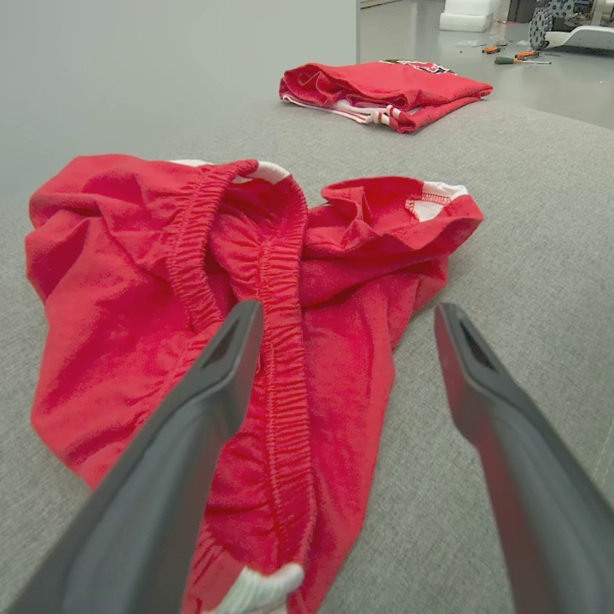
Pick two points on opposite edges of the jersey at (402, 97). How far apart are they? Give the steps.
Actual span ≈ 24.6 cm
Edge pixels: (280, 97), (482, 97)
Span in pixels = 482 − 280 = 202 px
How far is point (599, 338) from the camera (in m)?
0.23
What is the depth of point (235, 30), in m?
0.78
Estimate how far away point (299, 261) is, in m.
0.19
